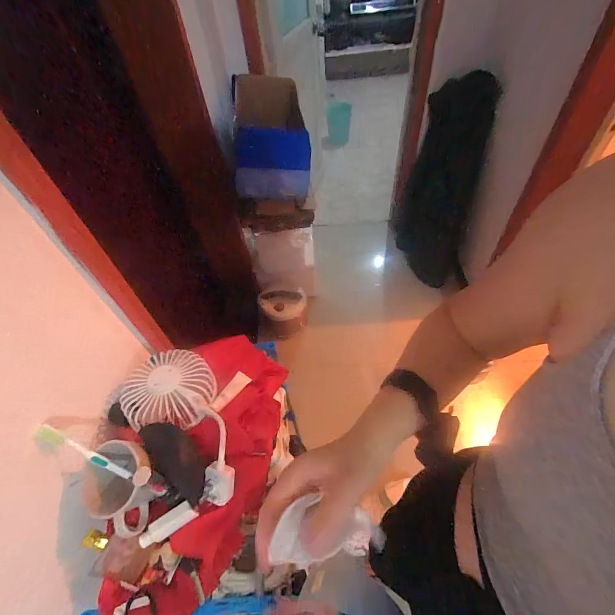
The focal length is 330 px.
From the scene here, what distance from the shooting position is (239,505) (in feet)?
1.549

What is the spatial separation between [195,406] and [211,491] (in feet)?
0.423

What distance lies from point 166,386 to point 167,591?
0.875 feet

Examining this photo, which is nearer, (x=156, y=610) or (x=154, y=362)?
(x=156, y=610)

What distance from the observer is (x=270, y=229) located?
4.699ft

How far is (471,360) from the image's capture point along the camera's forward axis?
37.3 centimetres

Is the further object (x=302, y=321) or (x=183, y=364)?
(x=302, y=321)

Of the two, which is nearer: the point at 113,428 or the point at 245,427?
the point at 245,427

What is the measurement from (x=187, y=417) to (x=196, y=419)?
0.015 m

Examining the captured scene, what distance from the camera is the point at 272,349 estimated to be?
0.661 meters

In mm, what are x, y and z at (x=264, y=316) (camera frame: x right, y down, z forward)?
(-224, 47, 1710)

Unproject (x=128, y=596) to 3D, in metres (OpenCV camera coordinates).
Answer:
(-0.232, 0.375, 0.424)

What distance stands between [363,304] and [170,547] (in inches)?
72.92

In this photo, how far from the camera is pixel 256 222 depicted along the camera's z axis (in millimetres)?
1387

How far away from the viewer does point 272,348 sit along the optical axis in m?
0.663

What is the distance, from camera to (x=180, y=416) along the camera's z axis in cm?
51.3

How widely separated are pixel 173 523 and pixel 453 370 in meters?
0.420

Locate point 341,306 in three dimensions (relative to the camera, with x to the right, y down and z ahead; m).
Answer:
(0.228, -0.005, 2.172)

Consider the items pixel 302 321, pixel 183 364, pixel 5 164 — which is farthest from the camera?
pixel 302 321

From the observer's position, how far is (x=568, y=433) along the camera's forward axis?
0.211 metres

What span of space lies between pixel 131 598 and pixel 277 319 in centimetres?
134.5

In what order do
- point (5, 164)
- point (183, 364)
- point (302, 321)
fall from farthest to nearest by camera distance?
point (302, 321)
point (183, 364)
point (5, 164)

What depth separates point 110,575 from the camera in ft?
1.456
